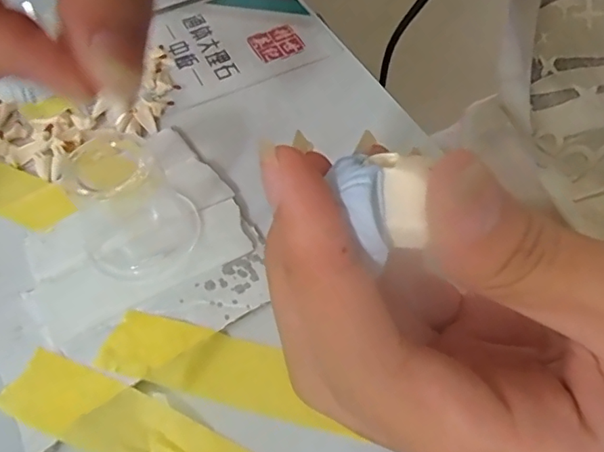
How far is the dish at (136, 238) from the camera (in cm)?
17.5
